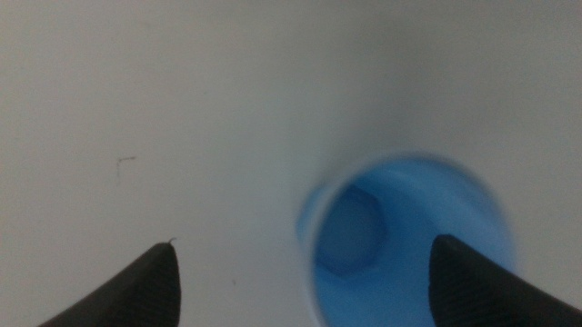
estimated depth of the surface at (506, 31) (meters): 0.212
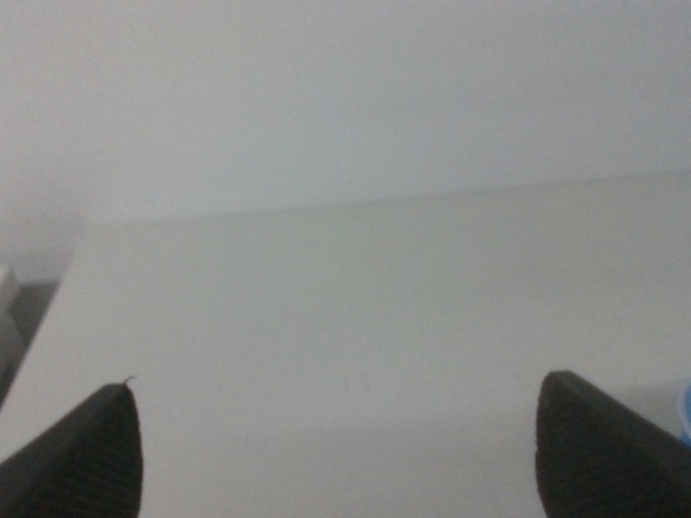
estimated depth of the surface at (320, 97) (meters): 0.591
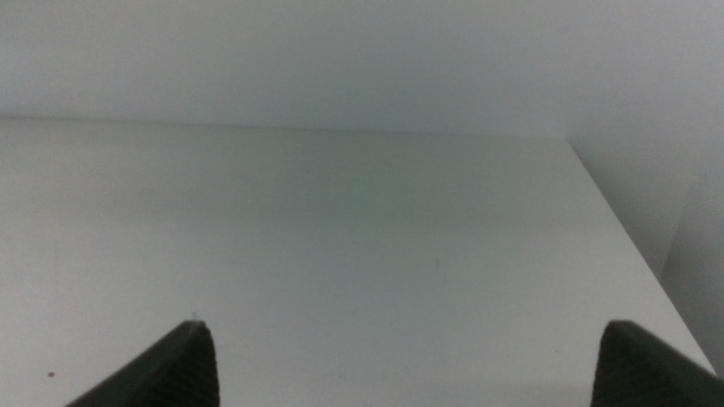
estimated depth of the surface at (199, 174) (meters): 0.544
